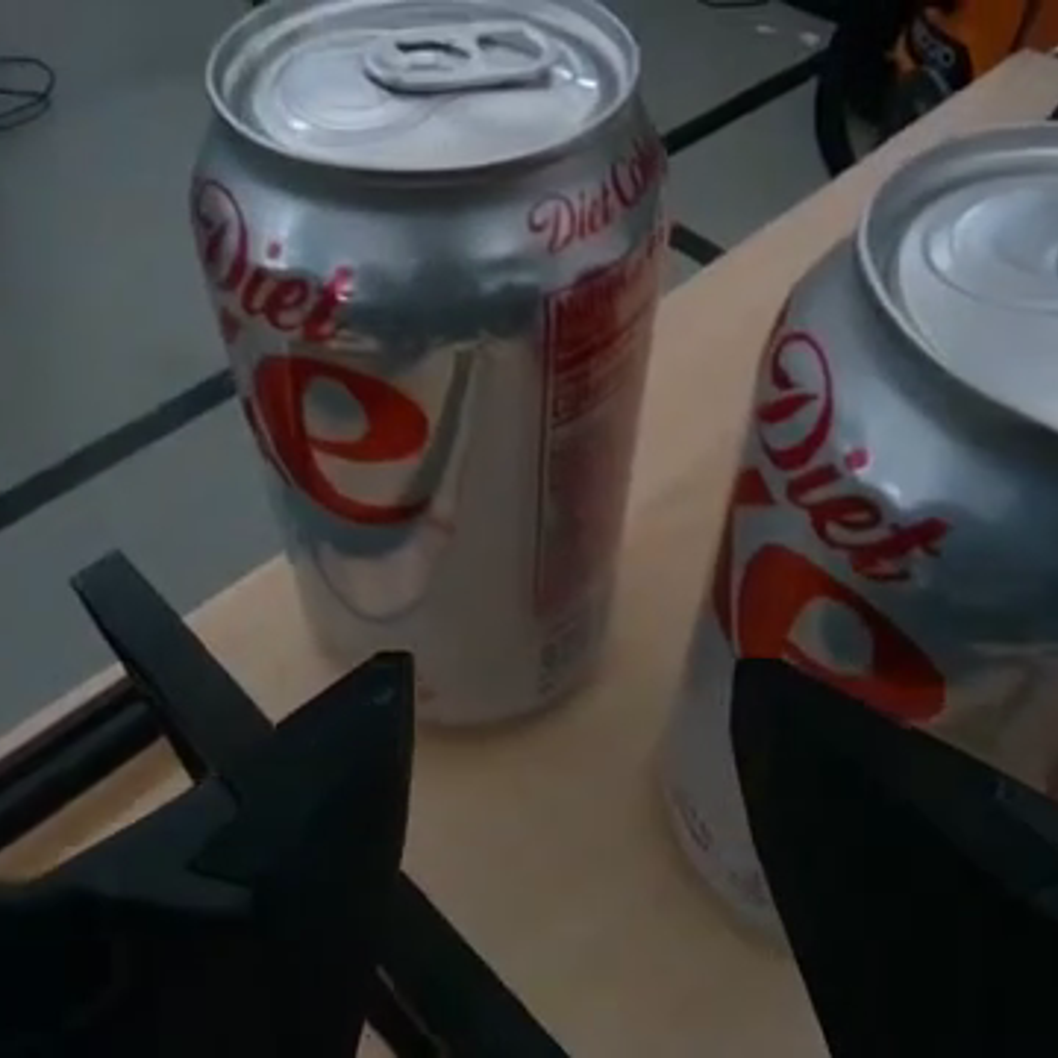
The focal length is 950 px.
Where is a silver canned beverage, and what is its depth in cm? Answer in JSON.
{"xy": [433, 163], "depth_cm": 10.5}
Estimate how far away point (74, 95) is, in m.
2.31
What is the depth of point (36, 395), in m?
1.67
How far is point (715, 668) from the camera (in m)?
0.14
